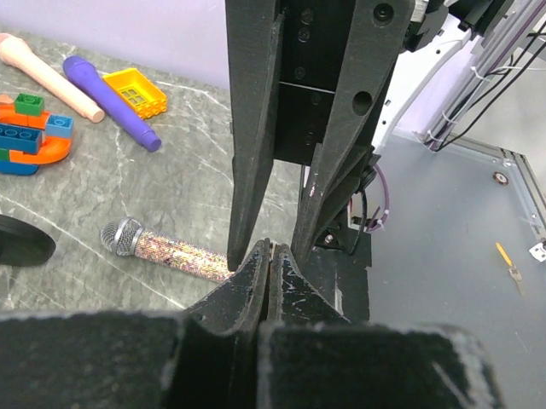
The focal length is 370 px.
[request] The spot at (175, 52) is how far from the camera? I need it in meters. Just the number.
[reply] 0.774
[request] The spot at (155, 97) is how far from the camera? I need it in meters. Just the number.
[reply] 0.674
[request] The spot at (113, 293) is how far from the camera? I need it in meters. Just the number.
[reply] 0.462
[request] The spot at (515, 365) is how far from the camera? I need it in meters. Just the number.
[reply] 0.527
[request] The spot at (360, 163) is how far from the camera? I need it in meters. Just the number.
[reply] 0.199
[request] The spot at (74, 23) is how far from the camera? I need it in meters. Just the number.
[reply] 0.754
